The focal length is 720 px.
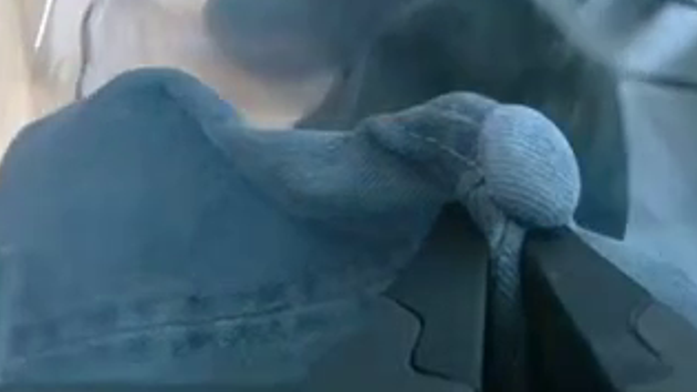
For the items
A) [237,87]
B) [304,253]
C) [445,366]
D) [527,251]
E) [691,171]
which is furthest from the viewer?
[691,171]

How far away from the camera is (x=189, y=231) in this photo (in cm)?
14.1

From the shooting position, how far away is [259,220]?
0.136m

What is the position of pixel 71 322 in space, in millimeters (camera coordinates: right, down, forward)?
(-53, 24, 146)

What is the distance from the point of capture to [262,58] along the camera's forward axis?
520mm

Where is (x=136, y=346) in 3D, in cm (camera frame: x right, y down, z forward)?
(-3.9, 2.8, 14.1)

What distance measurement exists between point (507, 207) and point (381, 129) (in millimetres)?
31

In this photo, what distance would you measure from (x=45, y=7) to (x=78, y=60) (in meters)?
0.044

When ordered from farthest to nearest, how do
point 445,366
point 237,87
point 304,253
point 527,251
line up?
point 237,87, point 304,253, point 527,251, point 445,366

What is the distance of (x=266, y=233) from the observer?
0.135m

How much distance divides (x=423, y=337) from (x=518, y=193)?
3.2cm

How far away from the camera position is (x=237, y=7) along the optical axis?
51.1cm

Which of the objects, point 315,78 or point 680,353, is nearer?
point 680,353

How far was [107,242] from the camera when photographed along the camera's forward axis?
0.147m

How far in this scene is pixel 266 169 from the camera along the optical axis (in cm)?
13.4

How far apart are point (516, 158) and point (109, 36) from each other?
0.432 meters

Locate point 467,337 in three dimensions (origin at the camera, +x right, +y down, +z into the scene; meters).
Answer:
(0.011, 0.013, 0.068)

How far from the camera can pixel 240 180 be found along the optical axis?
0.138 meters

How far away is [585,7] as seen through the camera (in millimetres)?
3322

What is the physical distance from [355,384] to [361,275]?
0.214ft

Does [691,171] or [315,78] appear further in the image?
[691,171]

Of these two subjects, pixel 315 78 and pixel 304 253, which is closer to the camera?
pixel 304 253

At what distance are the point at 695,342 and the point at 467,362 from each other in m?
0.021
